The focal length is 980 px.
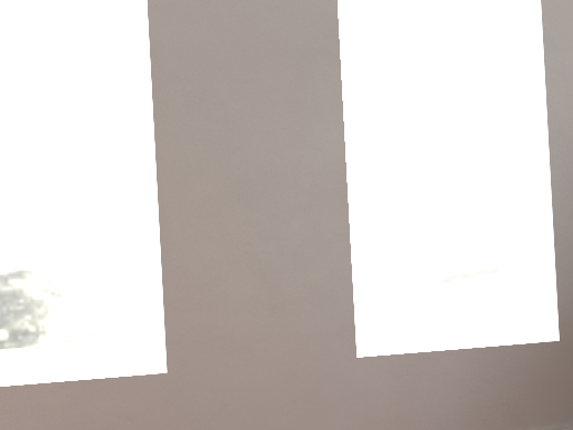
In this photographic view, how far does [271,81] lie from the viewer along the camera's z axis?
257 inches

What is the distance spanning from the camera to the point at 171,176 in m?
6.25

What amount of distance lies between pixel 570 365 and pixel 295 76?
2904 millimetres

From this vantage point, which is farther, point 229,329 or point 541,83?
point 541,83

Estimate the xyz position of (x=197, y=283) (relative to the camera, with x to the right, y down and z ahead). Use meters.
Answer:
(-0.56, 0.43, 6.23)

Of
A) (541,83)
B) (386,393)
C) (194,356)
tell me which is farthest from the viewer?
(541,83)

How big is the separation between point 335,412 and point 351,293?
798mm

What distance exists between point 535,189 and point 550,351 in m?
1.24

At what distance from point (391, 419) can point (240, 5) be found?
290 centimetres

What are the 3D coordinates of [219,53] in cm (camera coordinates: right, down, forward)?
(-42, -102, 643)

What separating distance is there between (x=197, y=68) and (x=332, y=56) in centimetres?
93

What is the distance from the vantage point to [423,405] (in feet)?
21.9

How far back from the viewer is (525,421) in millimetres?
6918

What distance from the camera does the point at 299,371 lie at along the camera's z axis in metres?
6.39

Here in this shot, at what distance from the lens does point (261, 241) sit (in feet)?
21.0

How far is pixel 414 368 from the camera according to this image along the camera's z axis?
21.9 feet

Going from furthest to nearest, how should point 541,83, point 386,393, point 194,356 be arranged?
point 541,83, point 386,393, point 194,356

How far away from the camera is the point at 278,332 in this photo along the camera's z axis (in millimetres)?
6372

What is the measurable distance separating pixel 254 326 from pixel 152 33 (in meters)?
1.92

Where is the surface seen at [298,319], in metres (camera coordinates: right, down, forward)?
(0.08, 0.68, 6.42)

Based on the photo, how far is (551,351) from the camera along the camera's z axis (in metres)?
7.05

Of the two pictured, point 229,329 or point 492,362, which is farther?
point 492,362

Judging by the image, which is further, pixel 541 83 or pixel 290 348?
pixel 541 83
